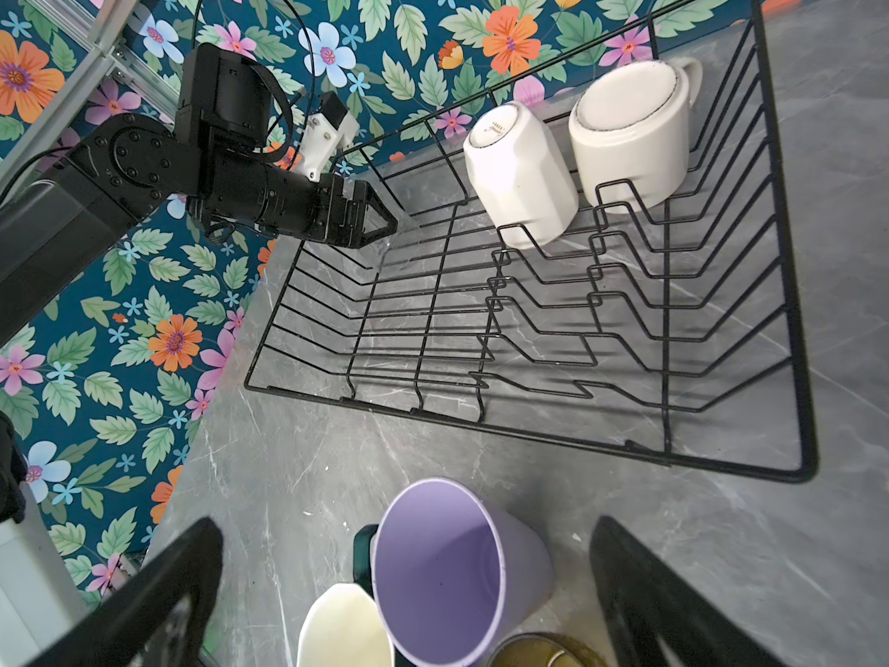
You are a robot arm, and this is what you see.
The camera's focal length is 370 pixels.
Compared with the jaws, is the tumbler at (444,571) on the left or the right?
Right.

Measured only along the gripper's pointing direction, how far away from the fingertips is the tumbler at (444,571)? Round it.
11 centimetres.

